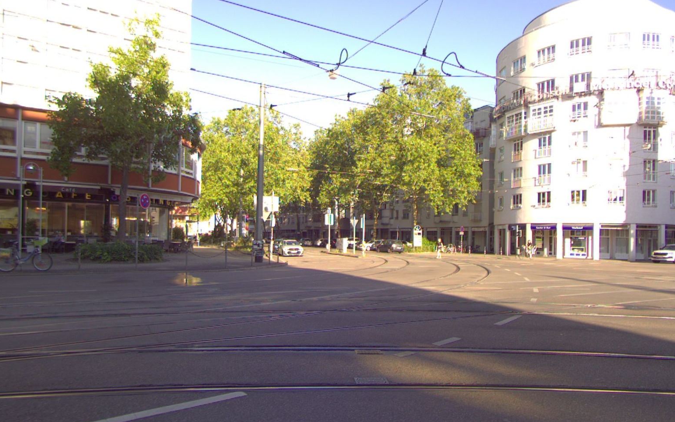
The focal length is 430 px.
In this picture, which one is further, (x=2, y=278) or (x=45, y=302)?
(x=2, y=278)

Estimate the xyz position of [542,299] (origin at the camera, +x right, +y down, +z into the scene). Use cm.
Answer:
(491, 206, 1060)

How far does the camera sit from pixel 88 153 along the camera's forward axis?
22613mm

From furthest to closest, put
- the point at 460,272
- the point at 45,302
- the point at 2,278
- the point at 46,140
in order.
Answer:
the point at 46,140 > the point at 460,272 > the point at 2,278 > the point at 45,302

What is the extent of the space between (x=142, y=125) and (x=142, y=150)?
1473mm

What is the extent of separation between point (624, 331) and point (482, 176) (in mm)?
56164

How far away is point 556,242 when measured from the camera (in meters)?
44.6

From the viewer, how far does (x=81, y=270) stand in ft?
50.9

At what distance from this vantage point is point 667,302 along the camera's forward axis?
1108 centimetres

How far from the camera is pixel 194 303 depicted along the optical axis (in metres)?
8.62

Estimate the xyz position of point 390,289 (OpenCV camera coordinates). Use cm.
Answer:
(140, 203, 1158)

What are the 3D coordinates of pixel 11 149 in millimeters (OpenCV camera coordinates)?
(-18116, -3303, 22893)

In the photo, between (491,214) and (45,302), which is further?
(491,214)

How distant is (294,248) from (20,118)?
21021 mm

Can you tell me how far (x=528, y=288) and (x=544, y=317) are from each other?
4.79 meters

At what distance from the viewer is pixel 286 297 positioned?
32.0 ft

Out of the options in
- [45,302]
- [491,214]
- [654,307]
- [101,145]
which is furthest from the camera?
[491,214]

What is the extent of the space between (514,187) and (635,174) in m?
10.6

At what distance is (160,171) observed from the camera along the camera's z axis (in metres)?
23.8

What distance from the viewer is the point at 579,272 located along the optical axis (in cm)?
1971

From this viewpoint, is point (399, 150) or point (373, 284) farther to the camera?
point (399, 150)

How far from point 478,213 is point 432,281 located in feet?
163

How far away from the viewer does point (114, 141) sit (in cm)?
1966
